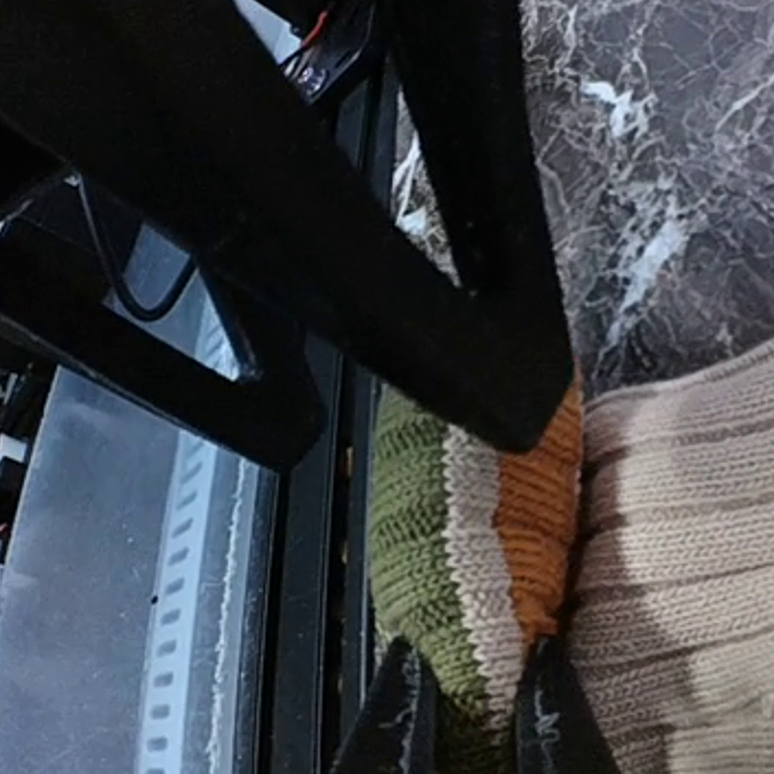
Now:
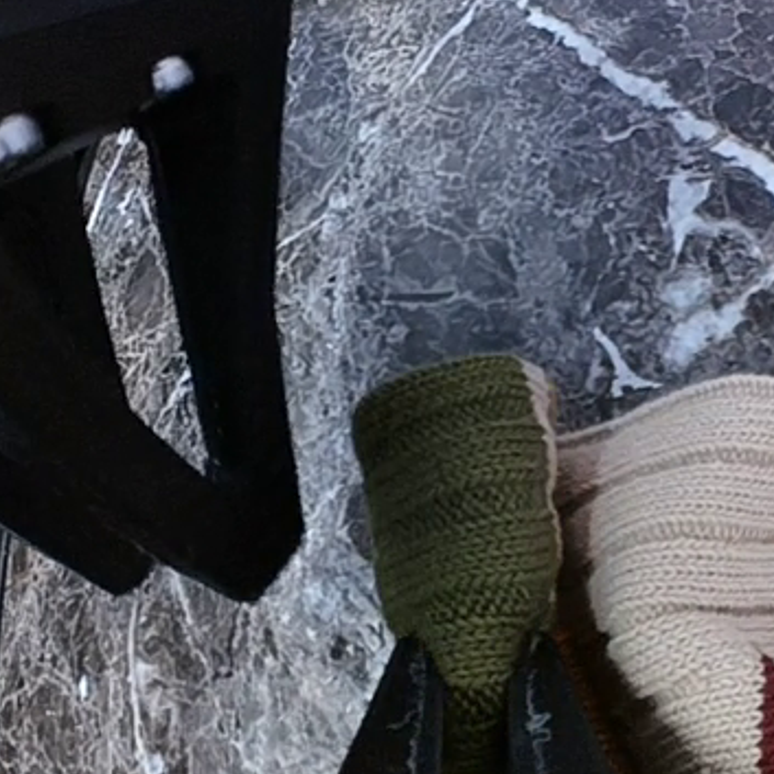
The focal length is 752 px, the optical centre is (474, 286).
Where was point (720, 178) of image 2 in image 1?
out of view
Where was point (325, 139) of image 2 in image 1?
out of view
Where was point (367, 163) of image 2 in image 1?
out of view
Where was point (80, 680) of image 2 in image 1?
hidden
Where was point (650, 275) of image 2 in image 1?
out of view
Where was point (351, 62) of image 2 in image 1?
out of view
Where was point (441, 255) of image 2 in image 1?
out of view
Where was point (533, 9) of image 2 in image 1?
out of view
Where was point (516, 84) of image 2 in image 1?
out of view
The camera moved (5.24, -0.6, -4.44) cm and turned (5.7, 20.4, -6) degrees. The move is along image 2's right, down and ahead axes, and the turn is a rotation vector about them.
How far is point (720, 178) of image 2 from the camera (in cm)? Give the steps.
Match in image 1: out of view, so can't triangulate
Depth by eye ≈ 14.0 cm
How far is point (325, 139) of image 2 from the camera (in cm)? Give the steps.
Match in image 1: out of view, so can't triangulate
Depth by eye ≈ 21.5 cm
